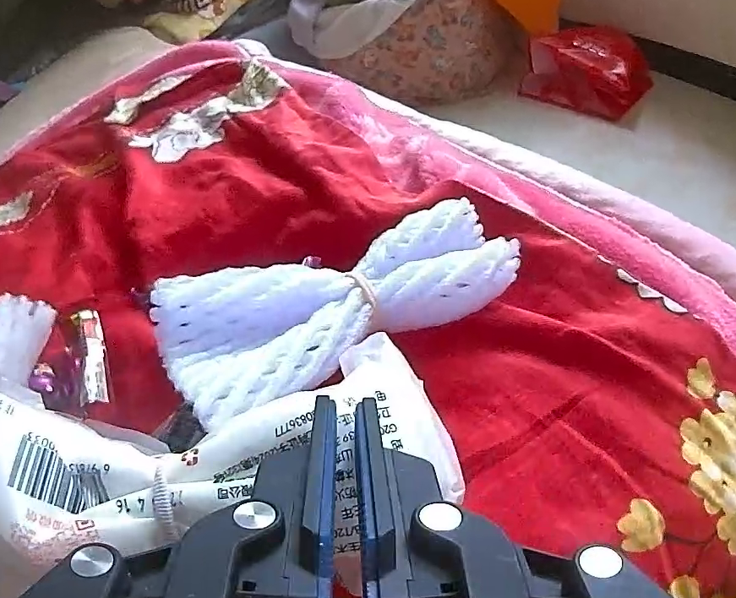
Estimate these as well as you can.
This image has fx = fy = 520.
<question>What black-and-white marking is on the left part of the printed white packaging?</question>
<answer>A barcode with vertical stripes</answer>
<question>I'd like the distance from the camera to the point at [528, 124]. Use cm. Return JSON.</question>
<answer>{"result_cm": 121.4}</answer>
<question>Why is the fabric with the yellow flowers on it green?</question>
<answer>It's actually red, not green.</answer>
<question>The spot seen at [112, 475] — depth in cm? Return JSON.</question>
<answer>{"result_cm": 13.2}</answer>
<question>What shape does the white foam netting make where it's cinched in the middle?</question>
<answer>It makes a bow-tie shape, pinched at the center and flaring at both ends.</answer>
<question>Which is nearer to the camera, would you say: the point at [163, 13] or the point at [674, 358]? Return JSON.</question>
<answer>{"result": "point at [674, 358]"}</answer>
